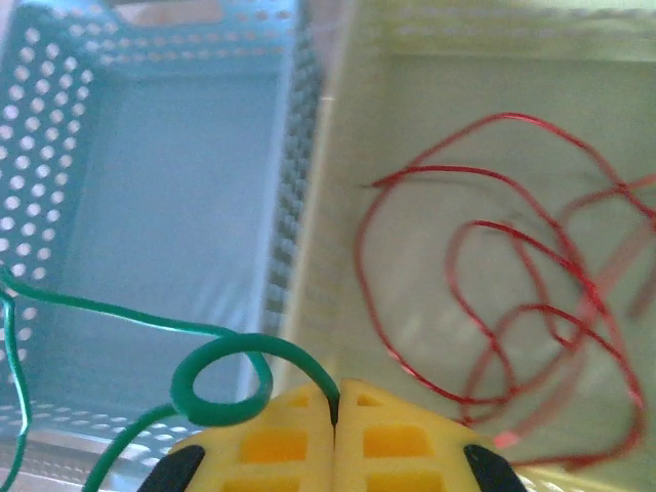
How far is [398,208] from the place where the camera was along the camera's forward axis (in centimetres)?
27.2

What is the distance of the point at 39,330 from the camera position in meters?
0.299

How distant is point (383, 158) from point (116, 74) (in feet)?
0.781

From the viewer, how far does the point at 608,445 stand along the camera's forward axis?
222mm

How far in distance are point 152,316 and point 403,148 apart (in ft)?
0.711

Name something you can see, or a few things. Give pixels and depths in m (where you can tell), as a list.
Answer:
- blue basket [154, 205]: 0.311 m
- red cable [492, 308]
- green cable [219, 375]

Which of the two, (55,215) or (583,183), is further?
(55,215)

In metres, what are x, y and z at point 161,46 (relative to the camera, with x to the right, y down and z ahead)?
(-0.127, -0.155, 0.303)

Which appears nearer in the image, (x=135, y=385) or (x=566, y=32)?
(x=566, y=32)

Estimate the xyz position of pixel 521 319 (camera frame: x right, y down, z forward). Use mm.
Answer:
(117, 42, 243)

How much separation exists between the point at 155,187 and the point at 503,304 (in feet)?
0.871

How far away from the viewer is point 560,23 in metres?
0.244

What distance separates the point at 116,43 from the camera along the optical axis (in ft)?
0.998

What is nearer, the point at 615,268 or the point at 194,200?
the point at 615,268

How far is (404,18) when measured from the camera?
0.261 metres

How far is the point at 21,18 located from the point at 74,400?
268 mm

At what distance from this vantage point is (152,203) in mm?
312

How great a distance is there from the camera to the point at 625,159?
24.9 centimetres
